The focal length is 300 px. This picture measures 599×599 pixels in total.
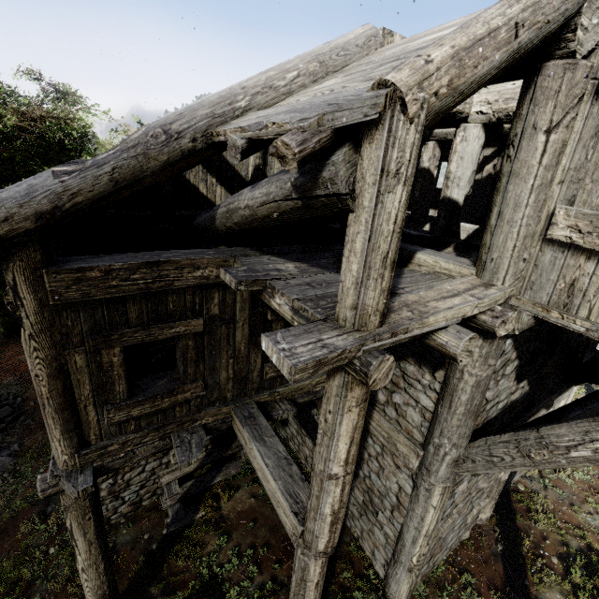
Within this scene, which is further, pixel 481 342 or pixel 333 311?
pixel 481 342

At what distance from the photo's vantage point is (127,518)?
7.57m

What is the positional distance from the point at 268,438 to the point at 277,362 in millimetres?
3095

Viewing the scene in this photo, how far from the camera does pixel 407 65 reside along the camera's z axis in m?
1.82

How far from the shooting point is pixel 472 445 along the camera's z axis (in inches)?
165

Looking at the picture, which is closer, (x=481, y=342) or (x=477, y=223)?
(x=481, y=342)

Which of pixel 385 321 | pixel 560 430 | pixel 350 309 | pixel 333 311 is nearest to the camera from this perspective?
pixel 350 309

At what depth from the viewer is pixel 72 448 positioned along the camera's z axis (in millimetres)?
4055

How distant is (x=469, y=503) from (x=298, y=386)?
4082mm

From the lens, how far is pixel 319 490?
3154mm

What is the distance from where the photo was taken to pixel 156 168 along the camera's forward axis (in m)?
3.27

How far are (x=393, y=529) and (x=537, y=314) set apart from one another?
4.73 metres

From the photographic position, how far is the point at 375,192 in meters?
2.01

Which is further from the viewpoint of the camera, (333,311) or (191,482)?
(191,482)

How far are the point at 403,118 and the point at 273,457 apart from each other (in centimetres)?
440

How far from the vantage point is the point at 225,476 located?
26.2 ft

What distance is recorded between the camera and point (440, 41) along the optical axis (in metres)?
1.93

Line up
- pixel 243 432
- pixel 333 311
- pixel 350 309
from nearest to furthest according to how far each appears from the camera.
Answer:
pixel 350 309 < pixel 333 311 < pixel 243 432

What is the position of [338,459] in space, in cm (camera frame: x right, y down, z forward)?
(38, 156, 293)

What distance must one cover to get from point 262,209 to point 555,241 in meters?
3.02

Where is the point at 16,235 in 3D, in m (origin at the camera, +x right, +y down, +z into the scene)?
(-2.71, -0.61, 2.87)

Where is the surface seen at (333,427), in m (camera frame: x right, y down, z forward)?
(0.32, 1.20, 2.81)

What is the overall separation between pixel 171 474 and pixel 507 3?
9682 mm
